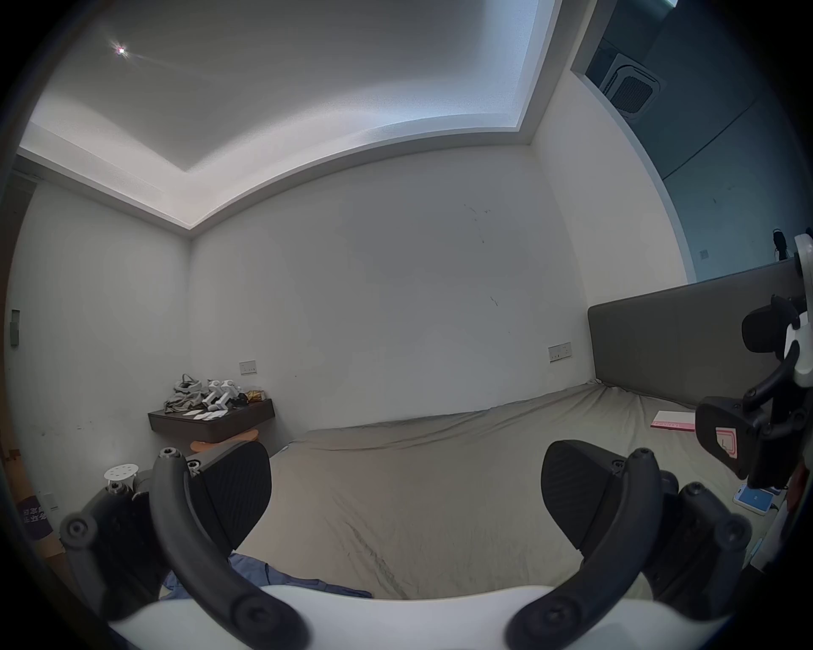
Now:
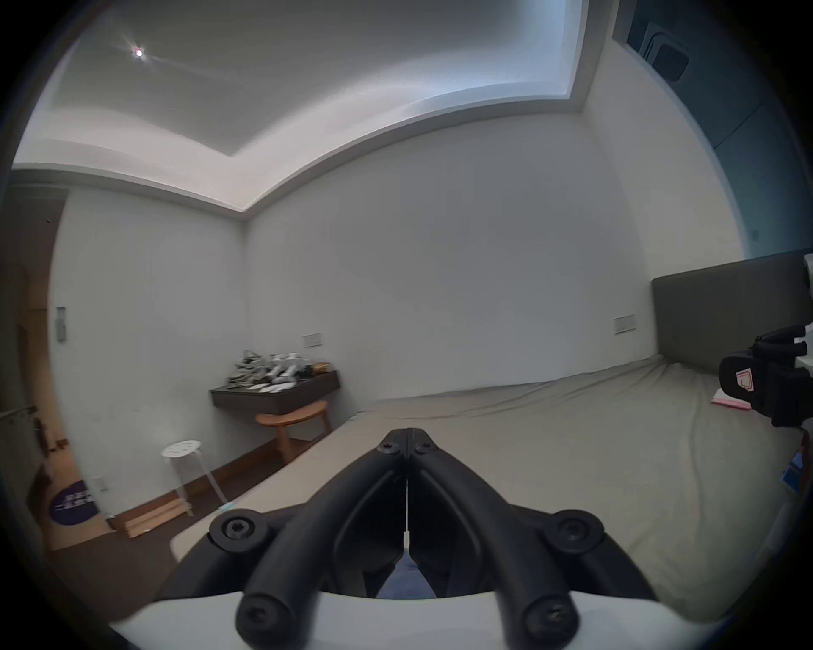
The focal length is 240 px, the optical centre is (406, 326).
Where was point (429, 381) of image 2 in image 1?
[361, 411]
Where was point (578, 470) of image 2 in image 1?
[500, 504]
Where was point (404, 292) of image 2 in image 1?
[336, 322]
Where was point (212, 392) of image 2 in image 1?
[150, 416]
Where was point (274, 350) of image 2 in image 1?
[211, 375]
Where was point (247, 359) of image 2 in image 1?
[184, 384]
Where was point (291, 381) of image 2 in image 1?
[223, 409]
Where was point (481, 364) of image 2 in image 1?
[413, 395]
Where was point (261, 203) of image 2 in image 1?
[208, 221]
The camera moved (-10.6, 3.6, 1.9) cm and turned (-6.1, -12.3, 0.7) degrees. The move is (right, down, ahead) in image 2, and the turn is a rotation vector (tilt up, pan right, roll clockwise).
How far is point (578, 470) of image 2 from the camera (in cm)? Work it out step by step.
In image 1: (500, 504)
Lens distortion: too large to triangulate
Depth ~ 49.1 cm
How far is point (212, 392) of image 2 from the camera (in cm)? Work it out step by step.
In image 1: (150, 416)
Lens distortion: too large to triangulate
Depth ~ 148.0 cm
